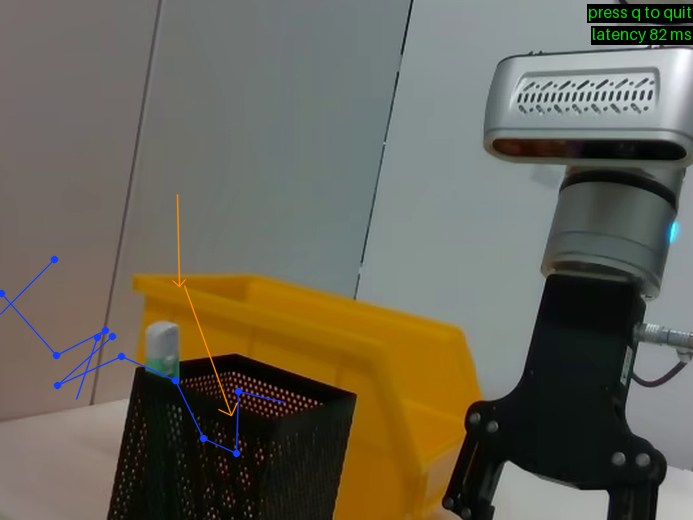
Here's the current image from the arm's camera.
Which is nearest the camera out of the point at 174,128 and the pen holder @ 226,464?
The pen holder @ 226,464
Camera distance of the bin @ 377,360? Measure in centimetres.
About 44.2 centimeters
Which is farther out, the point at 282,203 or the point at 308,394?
The point at 282,203
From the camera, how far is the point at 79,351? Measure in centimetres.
About 60.9 centimeters
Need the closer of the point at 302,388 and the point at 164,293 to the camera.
The point at 302,388
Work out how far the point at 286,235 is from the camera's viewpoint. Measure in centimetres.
About 82.1 centimeters
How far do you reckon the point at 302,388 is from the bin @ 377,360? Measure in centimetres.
About 7.5 centimeters
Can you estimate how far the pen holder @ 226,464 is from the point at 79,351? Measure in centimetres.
About 33.6 centimeters
